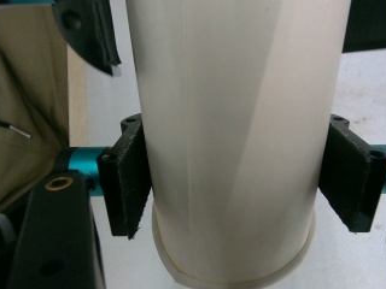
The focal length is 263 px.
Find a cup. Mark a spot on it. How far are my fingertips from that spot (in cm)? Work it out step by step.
Where the fingertips would meet: pixel (231, 159), depth ≈ 11.2 cm
Cup: pixel (233, 120), depth ≈ 6.7 cm
Forward = object depth − fingertip depth = 6.7 − 11.2 = -4.5 cm
Right of the fingertips ≈ -0.3 cm
Down from the fingertips ≈ -1.2 cm
Distance = √(forward² + right² + down²) = √((-4.5)² + (-0.3)² + (-1.2)²) = 4.7 cm
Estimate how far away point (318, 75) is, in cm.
6.9
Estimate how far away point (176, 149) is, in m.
0.076
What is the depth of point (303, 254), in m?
0.102
